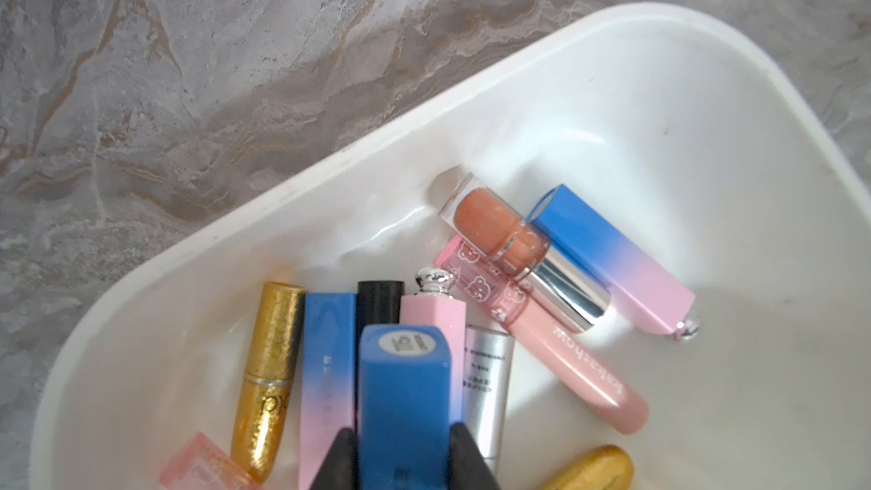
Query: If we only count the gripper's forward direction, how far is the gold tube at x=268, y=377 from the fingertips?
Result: about 1.8 in
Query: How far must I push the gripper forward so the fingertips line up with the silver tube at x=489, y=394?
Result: about 1.7 in
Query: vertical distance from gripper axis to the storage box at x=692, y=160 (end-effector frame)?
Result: up 1.6 in
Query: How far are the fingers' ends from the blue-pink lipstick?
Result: about 1.2 in
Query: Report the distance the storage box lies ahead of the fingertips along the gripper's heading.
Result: about 3.3 in
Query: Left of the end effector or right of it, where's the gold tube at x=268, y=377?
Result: left
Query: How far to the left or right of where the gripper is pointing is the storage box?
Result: right 4.6 in
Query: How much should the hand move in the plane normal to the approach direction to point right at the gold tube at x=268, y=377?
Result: left 2.0 in and down 1.1 in
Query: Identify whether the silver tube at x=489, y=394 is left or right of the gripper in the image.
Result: right
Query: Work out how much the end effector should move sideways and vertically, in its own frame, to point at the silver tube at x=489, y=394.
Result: right 1.3 in and down 1.4 in
